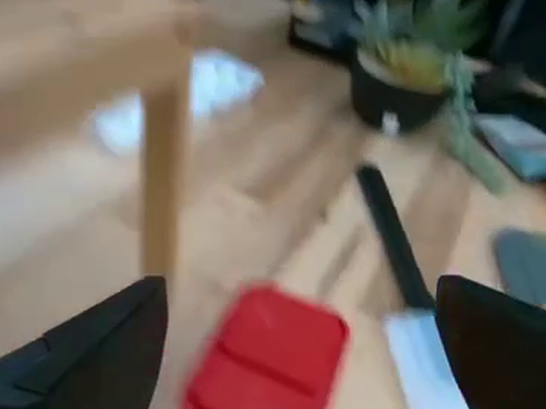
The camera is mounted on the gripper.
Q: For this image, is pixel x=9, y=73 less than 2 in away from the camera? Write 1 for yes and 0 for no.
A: 0
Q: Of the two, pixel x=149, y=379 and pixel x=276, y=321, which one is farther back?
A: Pixel x=276, y=321.
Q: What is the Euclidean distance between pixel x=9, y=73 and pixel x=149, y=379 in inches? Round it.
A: Approximately 3 in.
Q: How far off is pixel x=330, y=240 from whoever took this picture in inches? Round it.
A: Approximately 14 in.
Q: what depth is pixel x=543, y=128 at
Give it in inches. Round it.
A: Approximately 21 in.
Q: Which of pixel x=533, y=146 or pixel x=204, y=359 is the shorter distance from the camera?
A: Pixel x=204, y=359.
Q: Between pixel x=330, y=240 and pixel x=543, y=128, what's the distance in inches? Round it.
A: Approximately 13 in.
